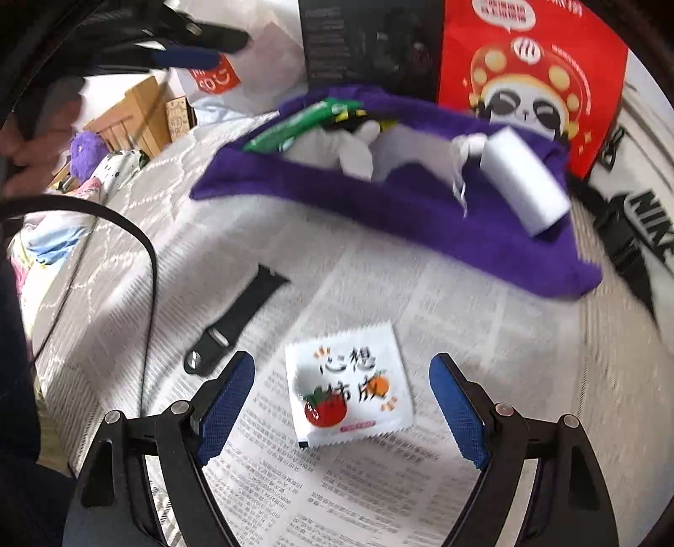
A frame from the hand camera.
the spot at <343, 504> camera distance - 99mm
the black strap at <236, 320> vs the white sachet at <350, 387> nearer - The white sachet
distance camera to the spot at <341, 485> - 105mm
